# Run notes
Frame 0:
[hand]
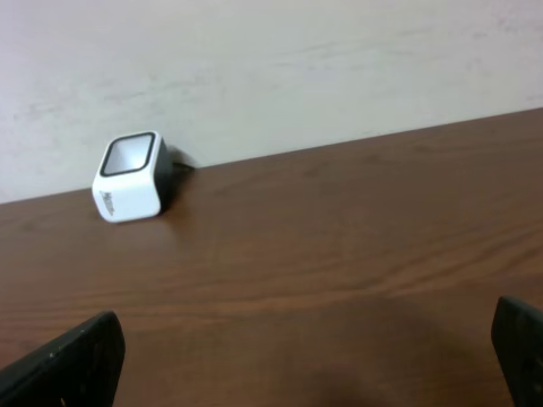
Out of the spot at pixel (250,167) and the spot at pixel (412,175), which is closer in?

spot at pixel (412,175)

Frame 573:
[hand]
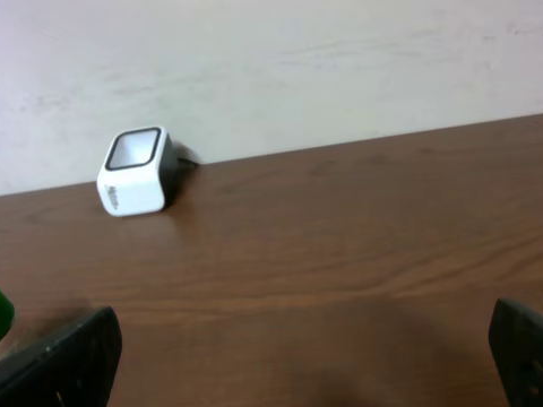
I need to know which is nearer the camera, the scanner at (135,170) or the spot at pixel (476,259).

spot at pixel (476,259)

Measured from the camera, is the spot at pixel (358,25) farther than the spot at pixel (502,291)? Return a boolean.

True

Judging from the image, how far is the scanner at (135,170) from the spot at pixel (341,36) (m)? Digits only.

0.335

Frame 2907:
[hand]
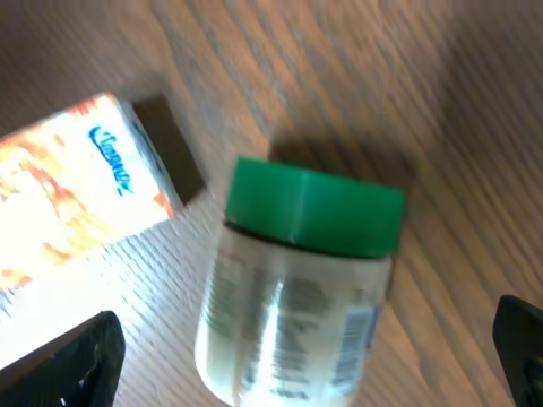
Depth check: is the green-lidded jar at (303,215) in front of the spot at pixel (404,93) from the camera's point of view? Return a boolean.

True

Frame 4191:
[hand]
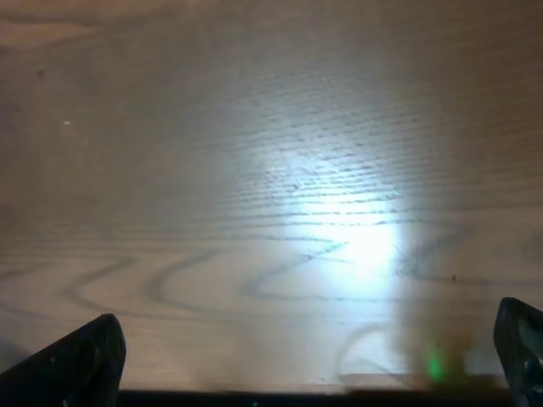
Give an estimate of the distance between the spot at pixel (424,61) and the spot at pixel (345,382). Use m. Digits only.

0.313

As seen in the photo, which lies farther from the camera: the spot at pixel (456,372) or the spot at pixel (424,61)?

spot at pixel (456,372)

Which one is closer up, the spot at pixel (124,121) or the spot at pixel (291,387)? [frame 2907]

spot at pixel (291,387)

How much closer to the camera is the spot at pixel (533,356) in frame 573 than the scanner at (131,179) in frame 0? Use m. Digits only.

0.422

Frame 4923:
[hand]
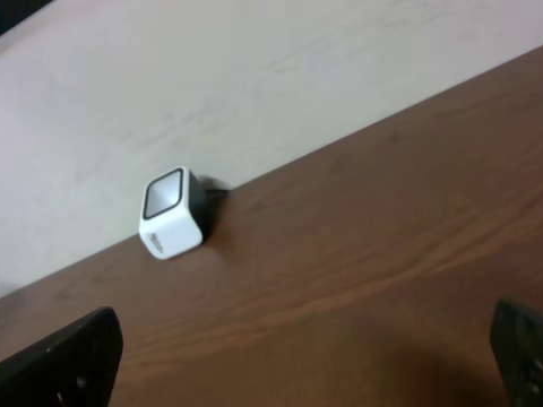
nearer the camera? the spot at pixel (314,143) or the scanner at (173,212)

scanner at (173,212)

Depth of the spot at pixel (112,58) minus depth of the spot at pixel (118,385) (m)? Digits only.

0.170

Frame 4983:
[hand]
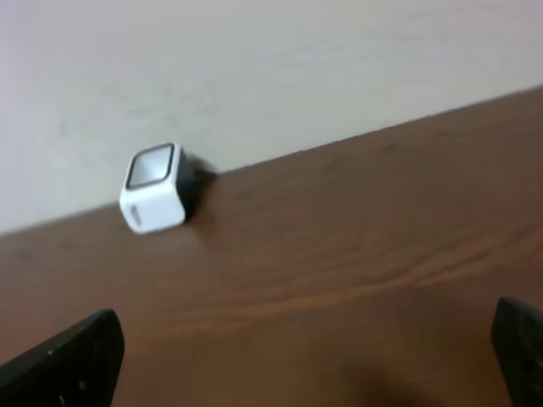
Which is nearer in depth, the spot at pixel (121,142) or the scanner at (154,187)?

scanner at (154,187)

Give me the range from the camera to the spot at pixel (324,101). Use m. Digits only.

0.569

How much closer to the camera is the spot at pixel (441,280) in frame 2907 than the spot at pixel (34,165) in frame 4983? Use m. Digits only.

0.481

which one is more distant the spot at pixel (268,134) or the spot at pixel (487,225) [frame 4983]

spot at pixel (268,134)

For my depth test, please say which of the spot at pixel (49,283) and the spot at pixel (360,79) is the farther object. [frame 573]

spot at pixel (360,79)

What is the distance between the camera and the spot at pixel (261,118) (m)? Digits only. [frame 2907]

0.171

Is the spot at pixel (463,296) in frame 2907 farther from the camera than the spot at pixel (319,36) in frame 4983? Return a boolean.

False

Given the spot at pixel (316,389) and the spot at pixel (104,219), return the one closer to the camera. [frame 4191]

spot at pixel (104,219)

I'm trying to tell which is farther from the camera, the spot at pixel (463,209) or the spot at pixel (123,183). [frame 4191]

spot at pixel (123,183)

